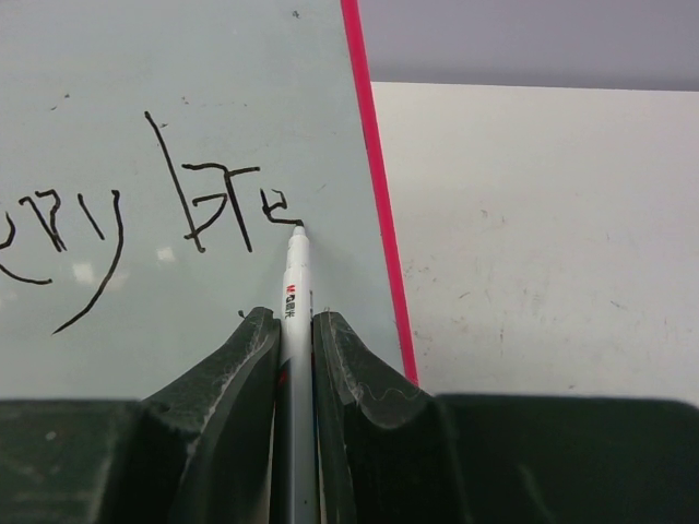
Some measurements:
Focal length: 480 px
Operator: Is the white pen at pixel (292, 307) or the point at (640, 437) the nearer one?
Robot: the point at (640, 437)
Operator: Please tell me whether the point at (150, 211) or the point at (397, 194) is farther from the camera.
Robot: the point at (397, 194)
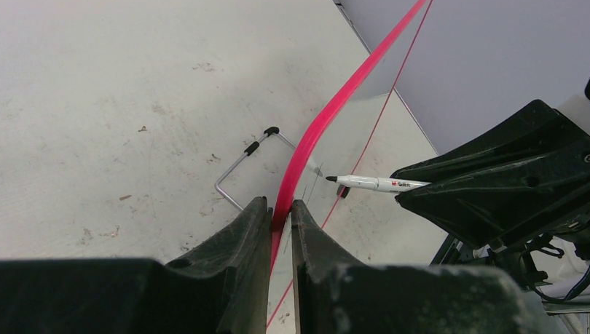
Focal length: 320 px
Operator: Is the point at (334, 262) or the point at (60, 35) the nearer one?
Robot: the point at (334, 262)
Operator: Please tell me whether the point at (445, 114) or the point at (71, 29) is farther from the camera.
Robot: the point at (445, 114)
